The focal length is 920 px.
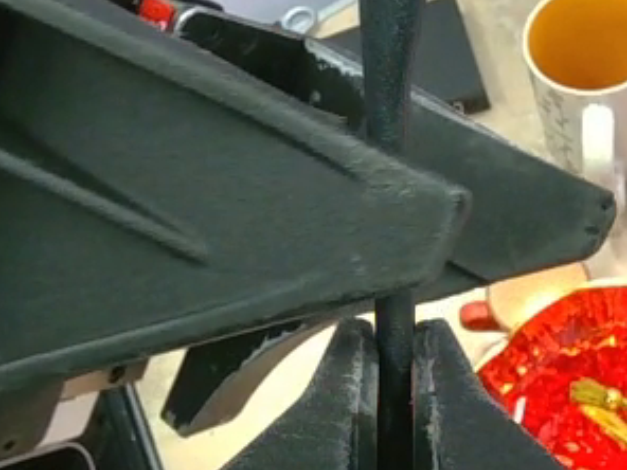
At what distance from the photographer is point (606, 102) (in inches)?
20.60

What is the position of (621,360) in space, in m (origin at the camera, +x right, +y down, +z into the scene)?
(0.116, 0.047, 0.336)

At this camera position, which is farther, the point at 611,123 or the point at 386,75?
the point at 611,123

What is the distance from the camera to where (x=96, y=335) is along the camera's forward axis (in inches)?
5.23

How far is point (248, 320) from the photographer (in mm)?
120

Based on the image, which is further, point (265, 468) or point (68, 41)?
point (68, 41)

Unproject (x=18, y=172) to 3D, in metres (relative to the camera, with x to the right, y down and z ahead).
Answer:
(-0.041, -0.009, 0.133)

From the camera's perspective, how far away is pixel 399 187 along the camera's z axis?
0.362 feet

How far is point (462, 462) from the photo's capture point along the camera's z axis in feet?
0.280

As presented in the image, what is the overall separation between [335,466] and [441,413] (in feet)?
0.059

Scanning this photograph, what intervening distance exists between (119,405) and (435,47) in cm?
35.2

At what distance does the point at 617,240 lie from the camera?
604 mm

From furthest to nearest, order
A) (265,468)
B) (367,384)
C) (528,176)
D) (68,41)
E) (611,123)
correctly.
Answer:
(611,123) → (528,176) → (68,41) → (367,384) → (265,468)

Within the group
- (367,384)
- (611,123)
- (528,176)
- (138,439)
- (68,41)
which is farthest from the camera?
(138,439)

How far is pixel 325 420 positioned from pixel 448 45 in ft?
2.045

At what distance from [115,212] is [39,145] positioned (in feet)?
0.058

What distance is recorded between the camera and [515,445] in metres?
0.090

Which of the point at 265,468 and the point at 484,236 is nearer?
the point at 265,468

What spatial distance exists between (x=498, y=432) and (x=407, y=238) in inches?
1.06

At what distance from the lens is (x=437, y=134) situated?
181 mm

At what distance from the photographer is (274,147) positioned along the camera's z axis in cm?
11.8

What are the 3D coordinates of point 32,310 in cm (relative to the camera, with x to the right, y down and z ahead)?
(-4.1, 1.1, 13.9)

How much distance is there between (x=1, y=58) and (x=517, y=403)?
0.253 m
